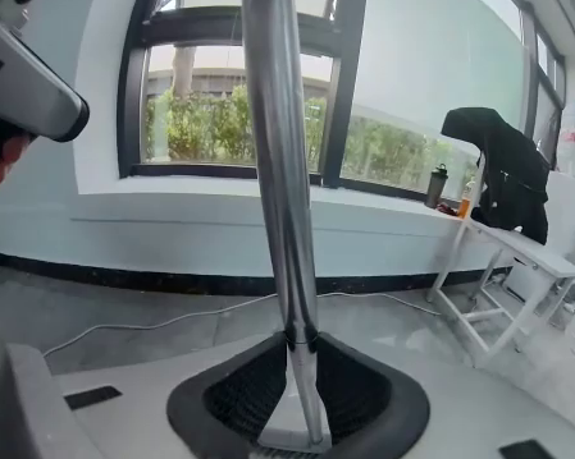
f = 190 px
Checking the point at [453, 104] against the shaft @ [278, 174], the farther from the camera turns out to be the point at [453, 104].
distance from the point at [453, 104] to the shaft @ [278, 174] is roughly 138.2 centimeters
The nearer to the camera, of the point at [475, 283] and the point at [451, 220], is the point at [451, 220].
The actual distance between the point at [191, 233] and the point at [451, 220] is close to 102.4 centimeters.
